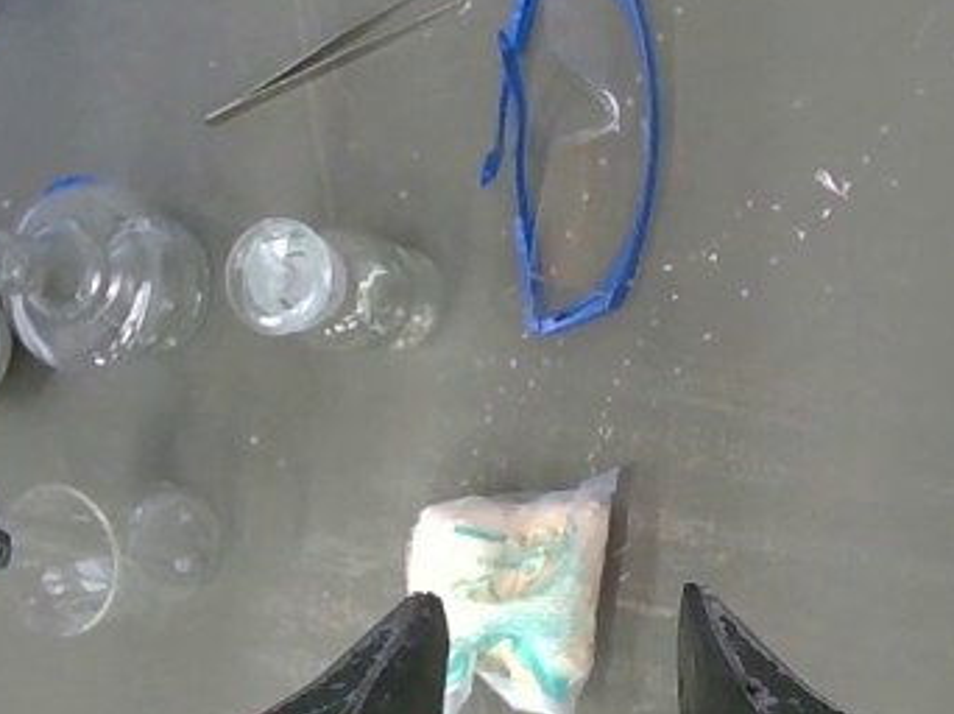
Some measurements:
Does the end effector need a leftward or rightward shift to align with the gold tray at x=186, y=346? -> I don't see a gold tray.
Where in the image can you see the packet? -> x=506, y=556
